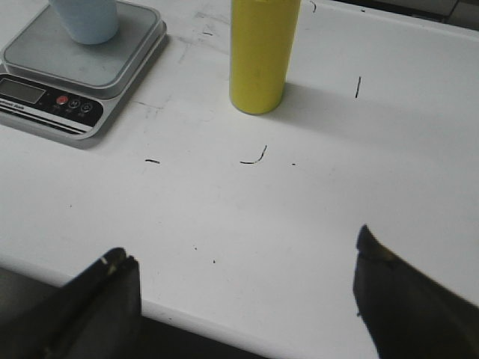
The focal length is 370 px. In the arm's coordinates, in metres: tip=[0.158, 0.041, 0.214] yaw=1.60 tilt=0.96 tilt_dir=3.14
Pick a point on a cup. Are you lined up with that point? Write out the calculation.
Cup: pixel (263, 24)
Spot straight below the gripper: below the image
Offset right in the image ≈ 0.025 m
Offset up in the image ≈ 0.247 m
Image right, in the arm's axes = (cos(yaw), sin(yaw)) = (cos(1.60), sin(1.60)) = (-0.029, 1.000)
Image up, in the arm's axes = (-sin(yaw), cos(yaw)) = (-1.000, -0.029)
Move = offset right × image right + offset up × image up = 0.025 × (-0.029, 1.000) + 0.247 × (-1.000, -0.029) = (-0.248, 0.018) m
Target = tip + move = (0.158, 0.041) + (-0.248, 0.018) = (-0.090, 0.059) m
Length of the move = √((-0.248)² + 0.018²) = 0.249 m
Lined up (within 0.02 m)? 0.249 ≥ 0.02, so no
